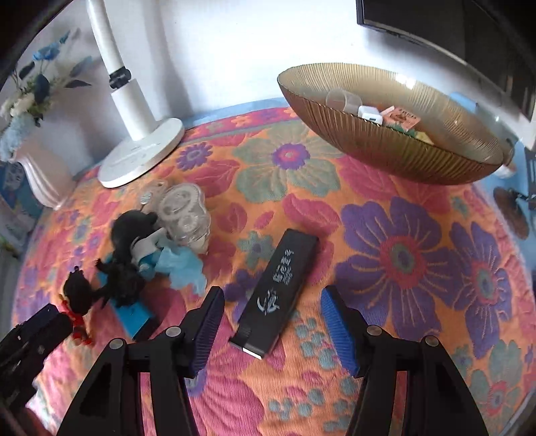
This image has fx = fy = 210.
(1) Quick check: width of the black lighter, in cm? Use a full sentence.
Solution: The black lighter is roughly 2.4 centimeters across.
(2) What distance separates the flowered cloth from the camera, in cm? Use a full sentence.
Solution: From the lens, the flowered cloth is about 12.1 centimeters away.
